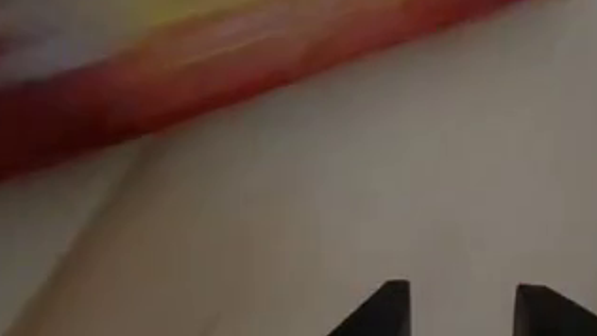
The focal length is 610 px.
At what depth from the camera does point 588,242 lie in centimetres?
16.4

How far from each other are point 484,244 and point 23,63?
0.356 ft

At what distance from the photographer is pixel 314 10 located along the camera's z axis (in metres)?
0.139

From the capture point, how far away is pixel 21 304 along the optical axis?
4.84 inches

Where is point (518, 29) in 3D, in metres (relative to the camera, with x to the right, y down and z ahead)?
(0.058, -0.037, 0.156)

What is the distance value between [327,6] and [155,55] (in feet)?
0.127

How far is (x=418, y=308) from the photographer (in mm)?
147

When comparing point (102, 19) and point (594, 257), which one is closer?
point (102, 19)

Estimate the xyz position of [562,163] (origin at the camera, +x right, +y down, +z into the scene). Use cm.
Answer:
(7.3, -0.2, 16.0)

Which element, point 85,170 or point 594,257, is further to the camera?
point 594,257

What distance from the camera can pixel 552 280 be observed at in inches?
6.28

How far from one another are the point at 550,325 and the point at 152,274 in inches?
3.20

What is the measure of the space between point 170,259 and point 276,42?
0.051 meters

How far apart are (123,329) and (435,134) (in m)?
0.082

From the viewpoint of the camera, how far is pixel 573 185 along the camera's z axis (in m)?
0.162

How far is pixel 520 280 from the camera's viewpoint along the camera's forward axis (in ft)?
0.513

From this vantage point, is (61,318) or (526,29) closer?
(61,318)

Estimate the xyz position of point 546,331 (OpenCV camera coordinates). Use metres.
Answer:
(0.034, 0.022, 0.079)

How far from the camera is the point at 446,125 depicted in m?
0.149

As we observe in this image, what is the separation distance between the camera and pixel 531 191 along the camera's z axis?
0.157 m
